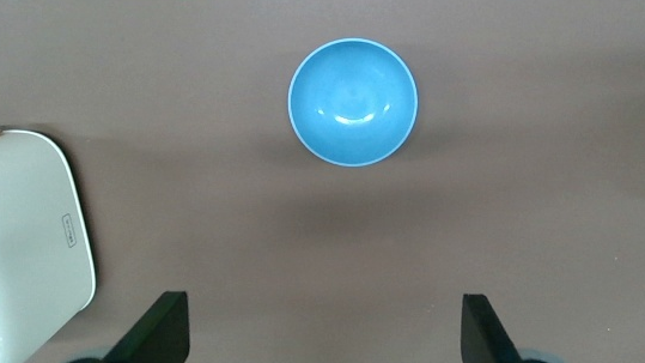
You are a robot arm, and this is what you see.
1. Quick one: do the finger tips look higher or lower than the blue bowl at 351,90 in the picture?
lower
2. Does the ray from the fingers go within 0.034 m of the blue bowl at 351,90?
no
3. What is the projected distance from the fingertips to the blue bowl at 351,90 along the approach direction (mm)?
362 mm
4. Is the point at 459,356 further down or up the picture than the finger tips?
down
